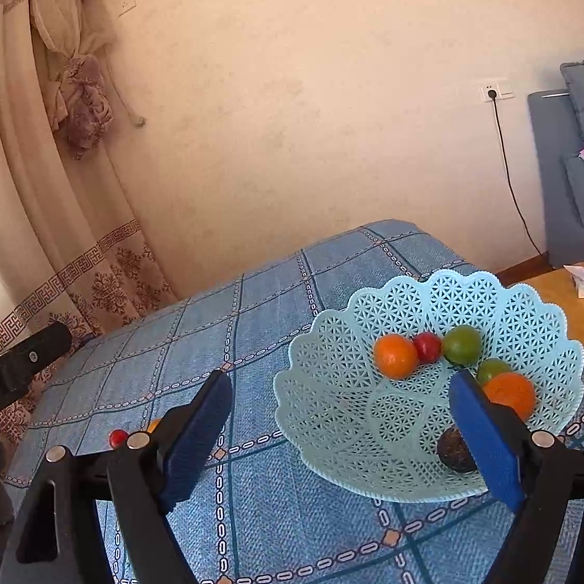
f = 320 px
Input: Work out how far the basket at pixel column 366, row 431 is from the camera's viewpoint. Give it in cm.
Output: around 22.5 centimeters
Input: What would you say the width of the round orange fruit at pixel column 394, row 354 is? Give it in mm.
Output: around 36 millimeters
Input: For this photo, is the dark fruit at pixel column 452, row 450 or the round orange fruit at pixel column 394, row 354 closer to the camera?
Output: the dark fruit
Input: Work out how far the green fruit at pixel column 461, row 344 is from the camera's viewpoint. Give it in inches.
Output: around 9.4 inches
